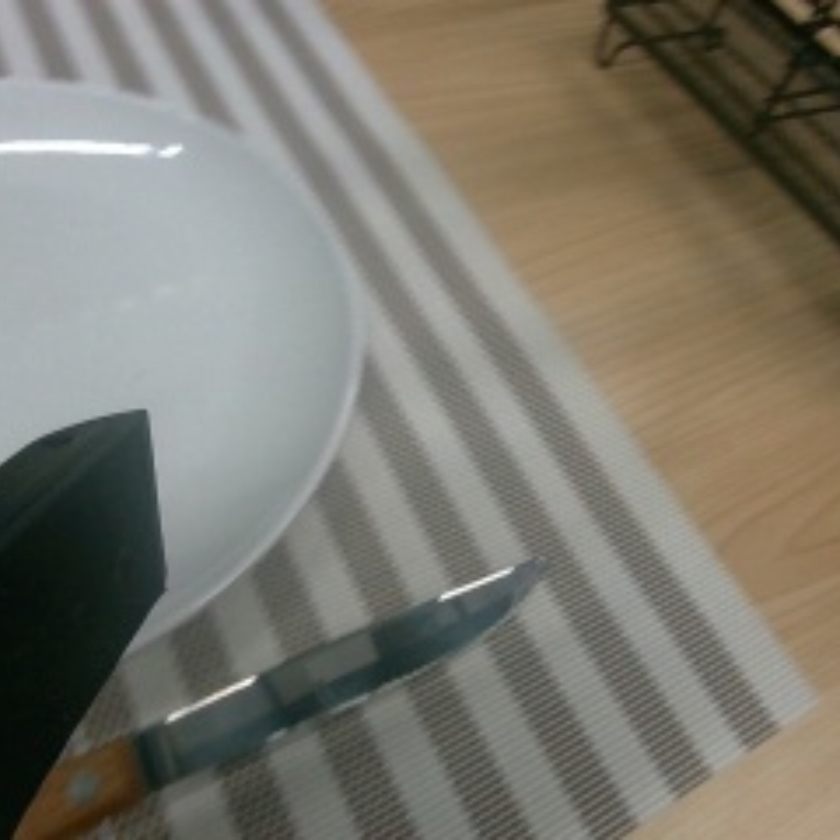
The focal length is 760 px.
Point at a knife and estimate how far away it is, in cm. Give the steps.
Position in the image: (323, 680)
Opposite edges: (266, 674), (291, 728)
Span in pixels = √((291 - 266)² + (728 - 674)²) = 60 px
True span ≈ 1.3 cm
Depth = focal length × true span / span in pixels = 760 × 1.3 / 60 = 16.5 cm
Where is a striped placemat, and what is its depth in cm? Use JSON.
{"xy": [547, 740], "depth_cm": 17.7}
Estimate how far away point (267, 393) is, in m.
0.210
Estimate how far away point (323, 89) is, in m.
0.296
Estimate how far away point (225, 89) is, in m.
0.288
